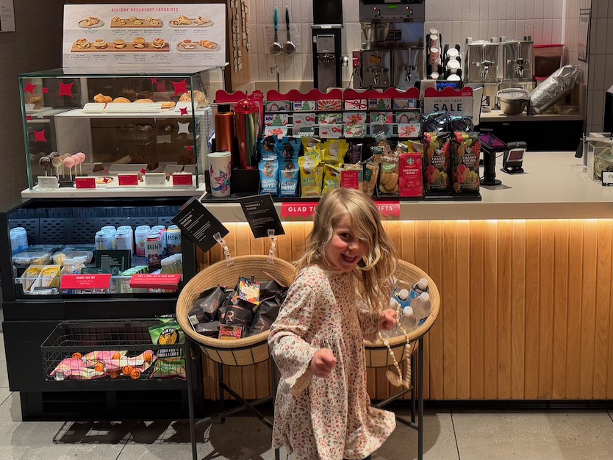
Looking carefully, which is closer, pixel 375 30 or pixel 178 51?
pixel 178 51

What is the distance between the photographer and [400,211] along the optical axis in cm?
307

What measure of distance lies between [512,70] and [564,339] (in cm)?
336

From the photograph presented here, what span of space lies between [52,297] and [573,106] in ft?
13.3

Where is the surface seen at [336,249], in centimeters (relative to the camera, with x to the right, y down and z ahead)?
(9, 5, 217)

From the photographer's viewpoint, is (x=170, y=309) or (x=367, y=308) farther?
(x=170, y=309)

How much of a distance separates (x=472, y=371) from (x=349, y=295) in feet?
3.89

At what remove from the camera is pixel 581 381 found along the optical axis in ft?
10.5

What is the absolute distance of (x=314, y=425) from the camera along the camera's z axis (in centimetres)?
225

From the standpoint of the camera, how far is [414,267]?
286 cm

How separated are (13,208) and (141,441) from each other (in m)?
1.09

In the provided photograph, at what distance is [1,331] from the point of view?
4478mm

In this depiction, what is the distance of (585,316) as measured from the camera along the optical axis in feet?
10.3

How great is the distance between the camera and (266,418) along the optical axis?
3.29 metres

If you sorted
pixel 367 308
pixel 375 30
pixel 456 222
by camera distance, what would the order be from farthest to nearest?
pixel 375 30, pixel 456 222, pixel 367 308

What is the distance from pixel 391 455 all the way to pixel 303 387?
3.21ft

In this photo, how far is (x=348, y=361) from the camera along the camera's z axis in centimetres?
232

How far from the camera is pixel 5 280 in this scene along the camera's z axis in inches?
128

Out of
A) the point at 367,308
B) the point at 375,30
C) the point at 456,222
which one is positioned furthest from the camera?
the point at 375,30

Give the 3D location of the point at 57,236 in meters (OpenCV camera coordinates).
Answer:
(-1.05, 0.02, 3.36)

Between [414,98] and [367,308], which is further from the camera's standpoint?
[414,98]

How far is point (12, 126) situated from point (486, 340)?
126 inches

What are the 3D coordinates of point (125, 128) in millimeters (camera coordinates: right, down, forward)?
(-762, -430, 3286)
